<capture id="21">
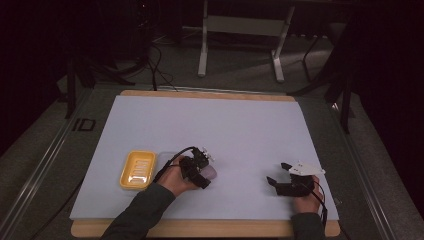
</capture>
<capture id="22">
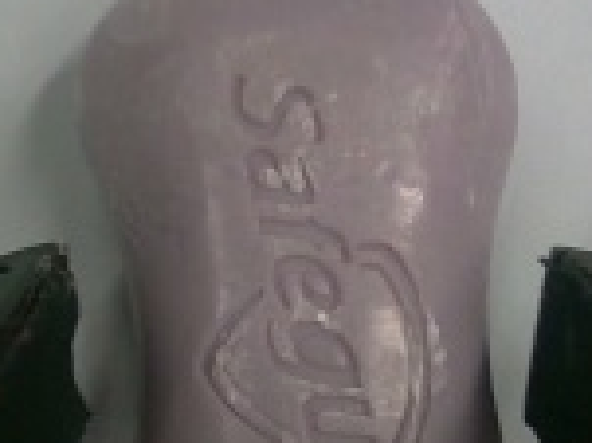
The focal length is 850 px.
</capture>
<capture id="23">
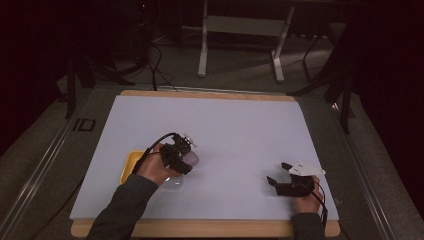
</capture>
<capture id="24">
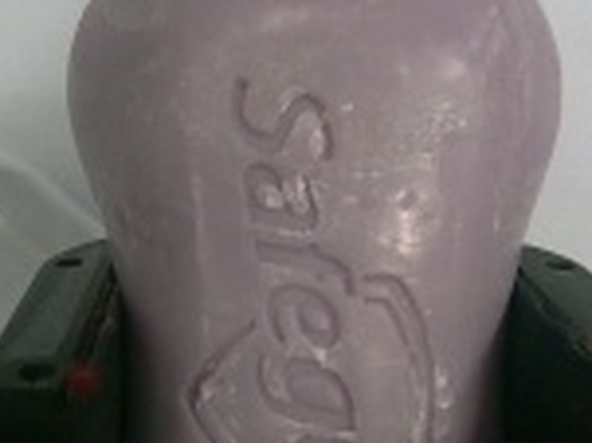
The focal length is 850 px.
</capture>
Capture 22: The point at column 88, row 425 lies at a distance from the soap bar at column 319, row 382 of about 38mm.
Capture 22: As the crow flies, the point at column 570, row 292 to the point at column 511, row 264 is 31mm.
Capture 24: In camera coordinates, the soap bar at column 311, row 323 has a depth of 71mm.
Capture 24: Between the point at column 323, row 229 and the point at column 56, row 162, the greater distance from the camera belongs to the point at column 56, row 162.
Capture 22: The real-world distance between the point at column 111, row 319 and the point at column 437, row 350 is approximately 47mm.
